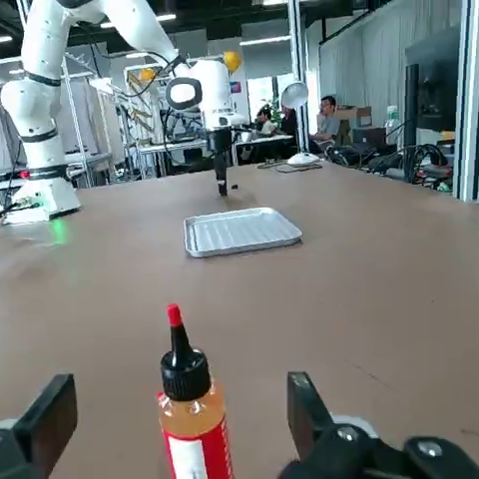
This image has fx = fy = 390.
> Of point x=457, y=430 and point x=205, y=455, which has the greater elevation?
point x=205, y=455
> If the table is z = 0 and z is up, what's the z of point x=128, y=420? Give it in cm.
~0.0 cm
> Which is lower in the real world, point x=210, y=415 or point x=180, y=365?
point x=210, y=415
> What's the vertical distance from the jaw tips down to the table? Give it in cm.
~11.0 cm
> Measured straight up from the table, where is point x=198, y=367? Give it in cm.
~9.9 cm
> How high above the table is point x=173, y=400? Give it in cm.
~8.4 cm
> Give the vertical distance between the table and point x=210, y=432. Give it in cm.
~6.8 cm
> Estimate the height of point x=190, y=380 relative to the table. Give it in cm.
~9.4 cm
